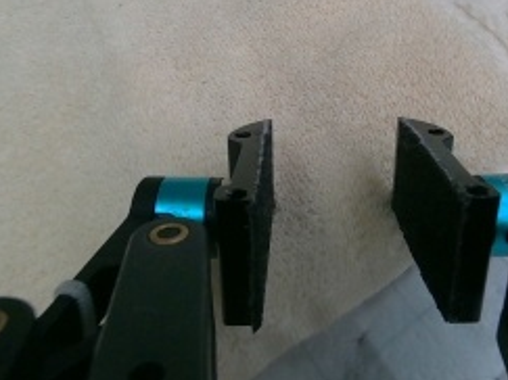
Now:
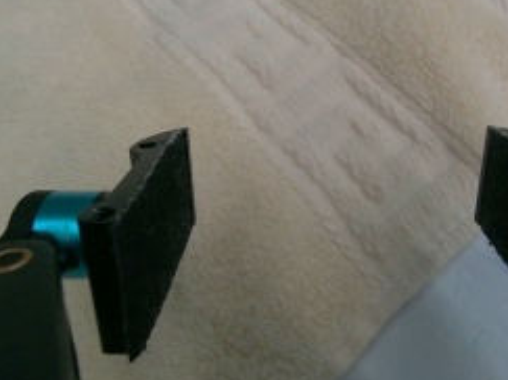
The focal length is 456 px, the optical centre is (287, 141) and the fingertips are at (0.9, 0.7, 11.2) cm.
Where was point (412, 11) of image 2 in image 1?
out of view
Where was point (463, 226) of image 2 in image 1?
out of view
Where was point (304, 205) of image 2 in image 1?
[478, 49]
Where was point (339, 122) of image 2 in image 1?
out of view
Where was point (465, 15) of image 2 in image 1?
out of view
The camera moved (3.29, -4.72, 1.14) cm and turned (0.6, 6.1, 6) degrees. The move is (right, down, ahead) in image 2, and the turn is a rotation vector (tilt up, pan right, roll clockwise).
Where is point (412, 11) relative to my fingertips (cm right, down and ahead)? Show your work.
In image 1: out of view, so can't triangulate
Depth by eye ~ 14.6 cm
Right of the camera = (x - centre x) * depth / focal length = (412 - 287) * 14.6 / 456 = 4.0 cm
Down from the camera = (y - centre y) * depth / focal length = (11 - 141) * 14.6 / 456 = -4.2 cm
From the fingertips = (right, down, depth) - fingertips = (4.0, -4.2, 14.6) - (0.9, 0.7, 11.2) = (3.1, -4.9, 3.4) cm
Between the fingers? no
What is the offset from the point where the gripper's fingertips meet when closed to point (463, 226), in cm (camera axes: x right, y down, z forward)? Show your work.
In image 1: out of view, so can't triangulate
Depth by eye ~ 12.0 cm
Right of the camera = (x - centre x) * depth / focal length = (463 - 287) * 12.0 / 456 = 4.6 cm
Down from the camera = (y - centre y) * depth / focal length = (226 - 141) * 12.0 / 456 = 2.2 cm
From the fingertips = (right, down, depth) - fingertips = (4.6, 2.2, 12.0) - (0.9, 0.7, 11.2) = (3.7, 1.5, 0.8) cm
Between the fingers? maybe
